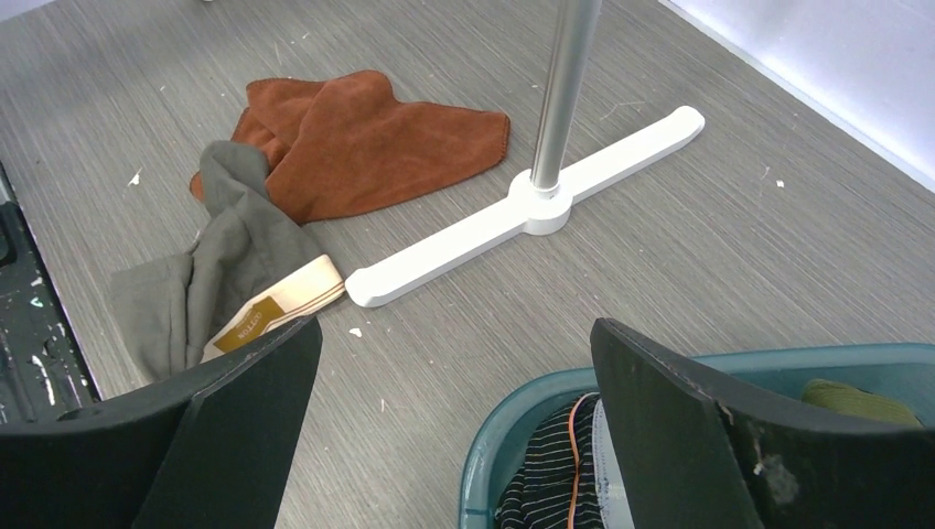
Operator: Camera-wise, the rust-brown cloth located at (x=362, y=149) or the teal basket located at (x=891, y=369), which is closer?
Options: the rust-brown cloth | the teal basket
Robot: the teal basket
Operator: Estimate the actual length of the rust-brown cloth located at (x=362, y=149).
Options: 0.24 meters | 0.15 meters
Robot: 0.24 meters
